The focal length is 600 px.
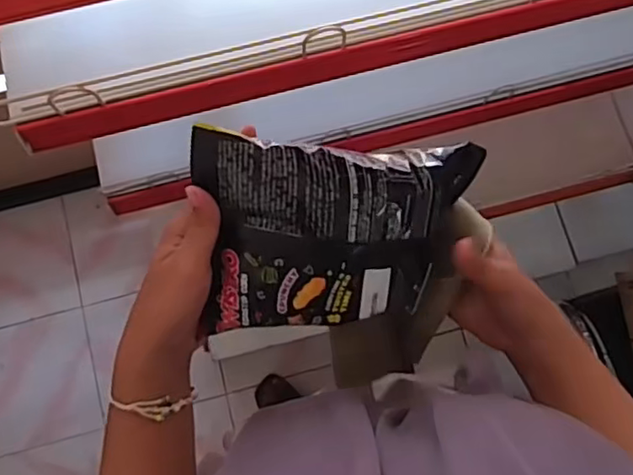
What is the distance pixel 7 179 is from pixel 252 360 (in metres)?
0.992

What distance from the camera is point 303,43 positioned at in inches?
22.47

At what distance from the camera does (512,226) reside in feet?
4.641

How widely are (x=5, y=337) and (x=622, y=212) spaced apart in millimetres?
1624

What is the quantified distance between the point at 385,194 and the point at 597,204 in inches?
57.25

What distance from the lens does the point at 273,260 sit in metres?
0.393

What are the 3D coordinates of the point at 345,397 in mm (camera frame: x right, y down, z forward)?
(19, 103, 392)

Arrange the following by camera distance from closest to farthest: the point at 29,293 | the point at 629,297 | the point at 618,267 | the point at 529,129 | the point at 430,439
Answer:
the point at 430,439
the point at 629,297
the point at 529,129
the point at 618,267
the point at 29,293

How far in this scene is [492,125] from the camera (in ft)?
3.552

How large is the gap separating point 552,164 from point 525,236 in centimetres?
35.4

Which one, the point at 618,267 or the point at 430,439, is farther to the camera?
the point at 618,267

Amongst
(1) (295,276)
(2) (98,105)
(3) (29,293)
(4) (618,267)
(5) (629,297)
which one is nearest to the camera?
(1) (295,276)

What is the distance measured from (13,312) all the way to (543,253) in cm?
129.0

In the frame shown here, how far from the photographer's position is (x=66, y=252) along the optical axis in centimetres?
152.6

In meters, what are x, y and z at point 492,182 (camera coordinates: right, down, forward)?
(0.324, -0.102, 1.110)

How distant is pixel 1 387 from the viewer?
1443 mm

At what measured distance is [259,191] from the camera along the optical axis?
375 millimetres

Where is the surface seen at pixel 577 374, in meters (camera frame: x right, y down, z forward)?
(0.192, 0.100, 0.444)

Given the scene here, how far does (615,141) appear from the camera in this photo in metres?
1.069

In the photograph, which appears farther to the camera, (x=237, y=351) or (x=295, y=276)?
(x=237, y=351)

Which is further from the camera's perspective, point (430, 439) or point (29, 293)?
point (29, 293)

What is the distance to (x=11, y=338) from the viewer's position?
146.6 centimetres

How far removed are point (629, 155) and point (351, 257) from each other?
87.3 cm
